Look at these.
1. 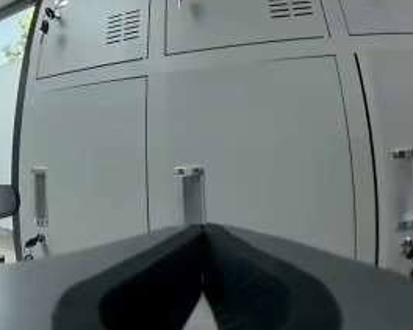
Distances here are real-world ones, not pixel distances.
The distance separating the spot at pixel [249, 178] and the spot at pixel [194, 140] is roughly nine centimetres.
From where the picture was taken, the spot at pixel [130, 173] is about thirty-six centimetres away.
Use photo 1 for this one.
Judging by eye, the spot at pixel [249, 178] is thirty-two centimetres from the camera.
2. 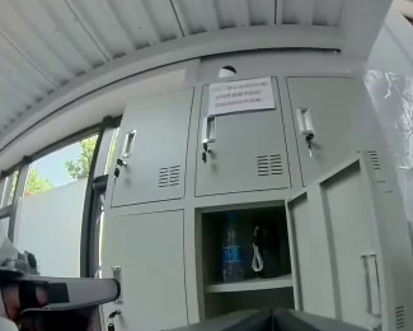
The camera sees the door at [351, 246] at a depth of twenty-two centimetres.
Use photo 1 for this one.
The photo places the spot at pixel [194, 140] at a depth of thirty-four centimetres.
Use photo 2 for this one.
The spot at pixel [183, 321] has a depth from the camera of thirty-nine centimetres.
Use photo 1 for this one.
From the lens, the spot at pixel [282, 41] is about thirty-one centimetres away.
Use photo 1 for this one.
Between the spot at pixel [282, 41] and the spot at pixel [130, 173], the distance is thirty-one centimetres.
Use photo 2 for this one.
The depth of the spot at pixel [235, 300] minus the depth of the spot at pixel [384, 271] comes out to forty-eight centimetres.
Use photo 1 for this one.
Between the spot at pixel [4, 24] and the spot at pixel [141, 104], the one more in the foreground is the spot at pixel [141, 104].
